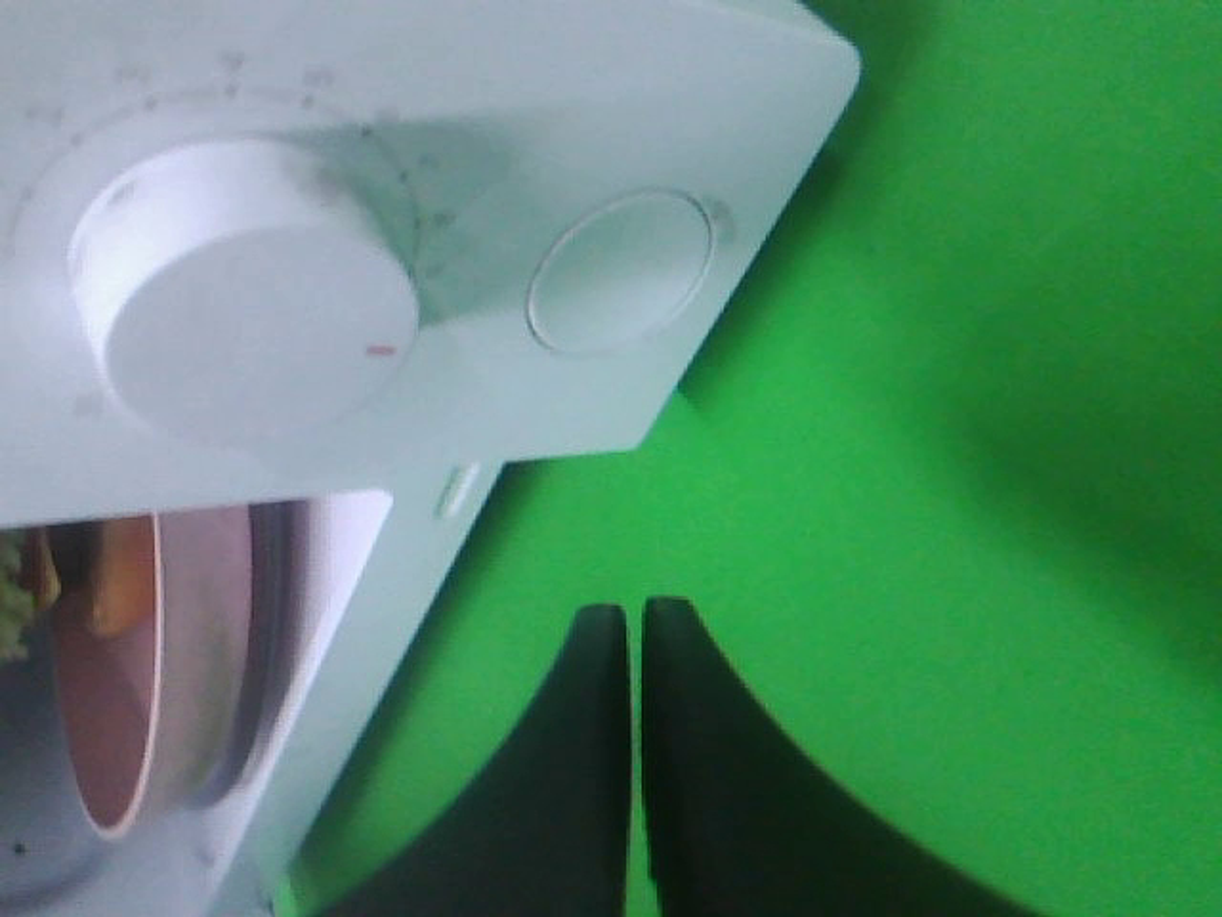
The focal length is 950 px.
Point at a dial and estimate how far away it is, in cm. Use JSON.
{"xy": [239, 277], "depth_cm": 10.1}
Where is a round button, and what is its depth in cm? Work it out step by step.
Pixel: (615, 274)
Endpoints: (531, 324), (710, 222)
Size in the image = √((710 - 531)² + (324 - 222)²) = 206 px
True size ≈ 3.3 cm
Distance from the camera = focal length × true size / size in the image = 950 × 3.3 / 206 = 15.2 cm
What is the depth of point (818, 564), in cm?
18.1
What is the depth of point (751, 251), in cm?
16.1
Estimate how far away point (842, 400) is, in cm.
17.6
